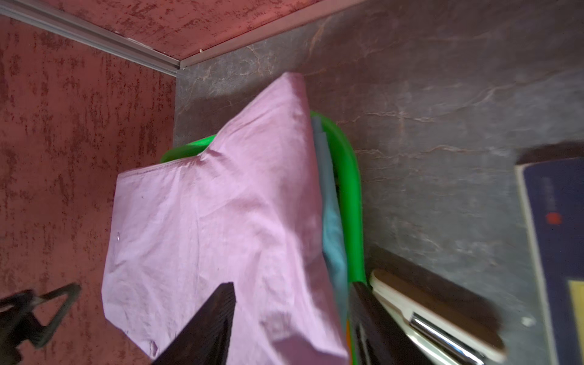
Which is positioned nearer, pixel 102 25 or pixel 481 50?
pixel 481 50

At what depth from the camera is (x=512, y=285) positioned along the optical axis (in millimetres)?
168

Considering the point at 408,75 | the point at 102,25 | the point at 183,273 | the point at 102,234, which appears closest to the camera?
the point at 408,75

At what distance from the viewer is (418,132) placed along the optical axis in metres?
0.209

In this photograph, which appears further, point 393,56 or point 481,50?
point 393,56

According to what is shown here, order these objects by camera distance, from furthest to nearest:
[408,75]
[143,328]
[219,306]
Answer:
[143,328], [408,75], [219,306]

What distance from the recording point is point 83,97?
0.464 meters

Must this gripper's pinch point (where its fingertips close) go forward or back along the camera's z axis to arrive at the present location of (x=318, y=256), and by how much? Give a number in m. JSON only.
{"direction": "forward", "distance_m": 0.039}

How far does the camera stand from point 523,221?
16.4 cm

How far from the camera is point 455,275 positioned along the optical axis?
0.191 metres

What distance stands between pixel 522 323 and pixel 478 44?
223mm

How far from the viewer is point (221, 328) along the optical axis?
0.081 metres

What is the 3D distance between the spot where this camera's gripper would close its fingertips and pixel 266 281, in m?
0.065

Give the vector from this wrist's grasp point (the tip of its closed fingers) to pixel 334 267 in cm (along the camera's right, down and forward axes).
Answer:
(3.0, 0.4, 4.2)

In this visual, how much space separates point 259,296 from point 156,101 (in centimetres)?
62.6

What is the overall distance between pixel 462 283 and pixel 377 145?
14.6 centimetres

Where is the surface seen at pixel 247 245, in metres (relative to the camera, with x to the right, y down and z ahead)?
(-0.034, 0.051, 0.170)

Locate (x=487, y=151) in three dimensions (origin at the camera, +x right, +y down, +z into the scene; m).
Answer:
(0.173, -0.023, 0.177)

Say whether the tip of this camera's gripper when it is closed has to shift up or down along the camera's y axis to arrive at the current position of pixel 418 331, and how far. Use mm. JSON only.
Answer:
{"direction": "down", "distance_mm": 79}

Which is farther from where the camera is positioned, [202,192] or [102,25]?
[102,25]

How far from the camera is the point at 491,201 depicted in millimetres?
176

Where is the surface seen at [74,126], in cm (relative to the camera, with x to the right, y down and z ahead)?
(-48.1, -11.1, 45.9)

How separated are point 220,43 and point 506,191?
50.3 cm

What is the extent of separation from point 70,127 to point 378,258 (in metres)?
0.657

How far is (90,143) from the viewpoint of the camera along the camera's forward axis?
483 millimetres

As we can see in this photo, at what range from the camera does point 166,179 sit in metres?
0.280

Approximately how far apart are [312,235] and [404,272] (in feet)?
0.489
